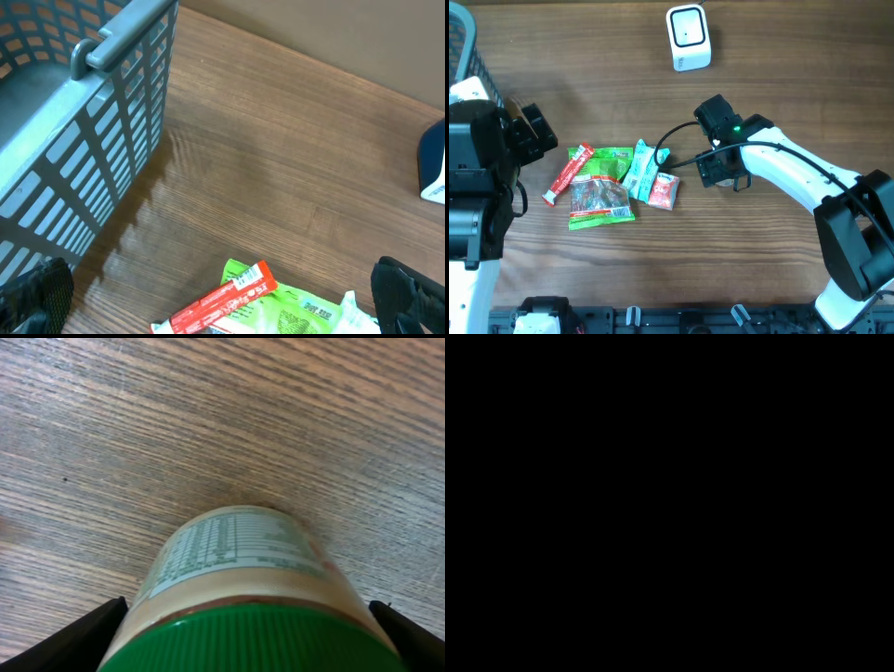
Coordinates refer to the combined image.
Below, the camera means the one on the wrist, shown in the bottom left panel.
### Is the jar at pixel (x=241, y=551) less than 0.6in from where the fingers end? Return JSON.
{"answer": false}

